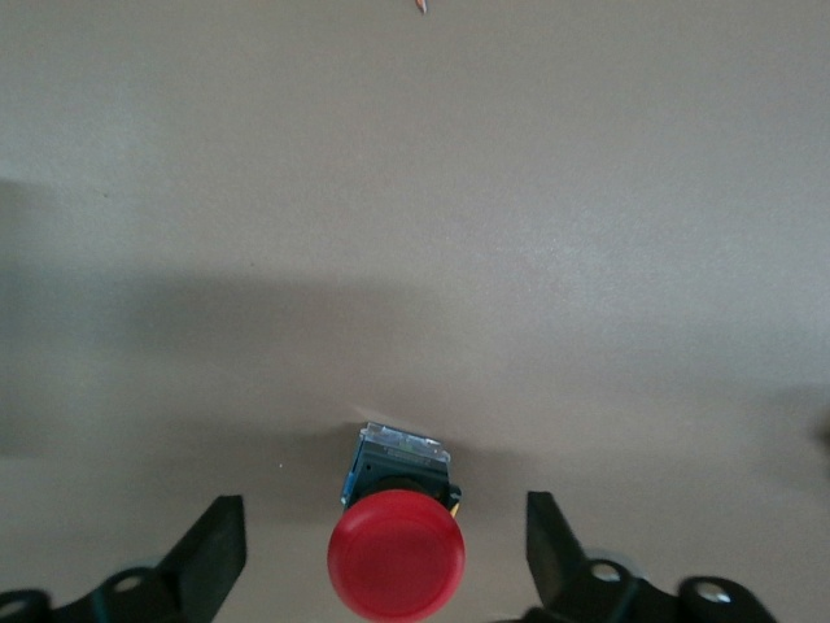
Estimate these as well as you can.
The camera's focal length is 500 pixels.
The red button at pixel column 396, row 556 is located 3.0 cm from the end effector's fingertips.
